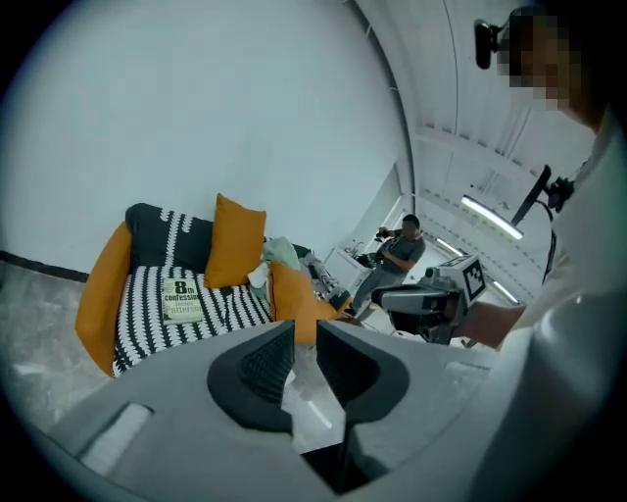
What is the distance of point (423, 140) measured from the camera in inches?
56.11

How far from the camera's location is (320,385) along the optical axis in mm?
922

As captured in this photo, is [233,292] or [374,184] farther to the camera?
[374,184]

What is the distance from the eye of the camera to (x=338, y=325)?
0.097m

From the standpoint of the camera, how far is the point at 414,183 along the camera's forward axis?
2571 mm

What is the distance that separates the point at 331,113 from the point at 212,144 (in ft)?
2.917

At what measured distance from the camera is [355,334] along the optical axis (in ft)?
0.268

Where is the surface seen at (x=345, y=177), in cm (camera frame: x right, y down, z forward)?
(32.5, -72.6, 138.5)

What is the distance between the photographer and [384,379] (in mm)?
43

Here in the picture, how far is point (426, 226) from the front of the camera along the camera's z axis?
3865 mm

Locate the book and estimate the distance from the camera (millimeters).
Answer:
(182, 300), 518 millimeters

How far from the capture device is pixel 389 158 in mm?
1680

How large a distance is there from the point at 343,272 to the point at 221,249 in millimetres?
1527

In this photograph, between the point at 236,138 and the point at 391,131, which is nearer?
the point at 236,138

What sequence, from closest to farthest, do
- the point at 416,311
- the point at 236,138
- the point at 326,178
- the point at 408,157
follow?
1. the point at 416,311
2. the point at 236,138
3. the point at 326,178
4. the point at 408,157

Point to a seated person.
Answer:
[397,253]

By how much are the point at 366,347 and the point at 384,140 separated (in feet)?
6.849

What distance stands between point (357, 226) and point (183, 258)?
202.6cm

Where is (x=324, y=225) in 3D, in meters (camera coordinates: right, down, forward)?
(0.128, -0.262, 1.589)
